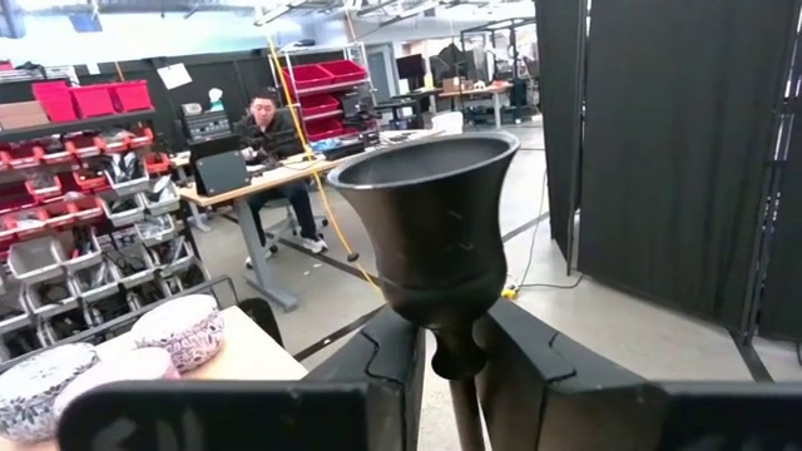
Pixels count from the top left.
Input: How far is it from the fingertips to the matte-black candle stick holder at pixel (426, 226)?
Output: 0.046 meters
